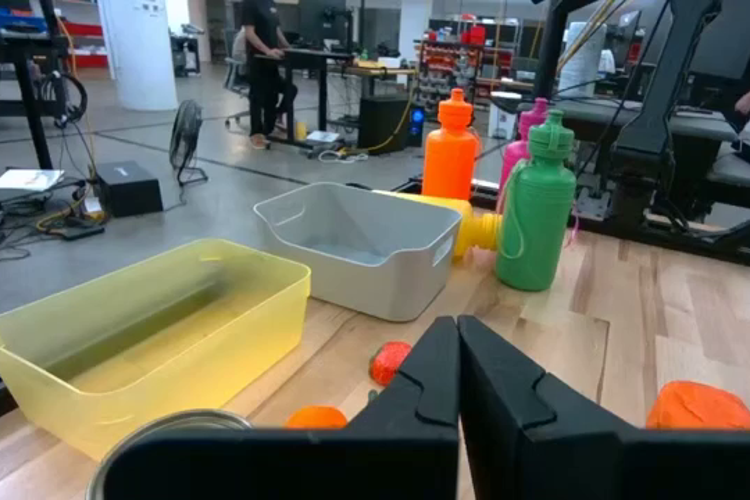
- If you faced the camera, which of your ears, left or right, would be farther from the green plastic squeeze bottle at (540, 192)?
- Right
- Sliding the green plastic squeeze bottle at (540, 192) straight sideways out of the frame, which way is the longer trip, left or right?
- Left
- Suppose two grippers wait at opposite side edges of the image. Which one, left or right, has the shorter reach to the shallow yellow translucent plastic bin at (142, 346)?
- Left
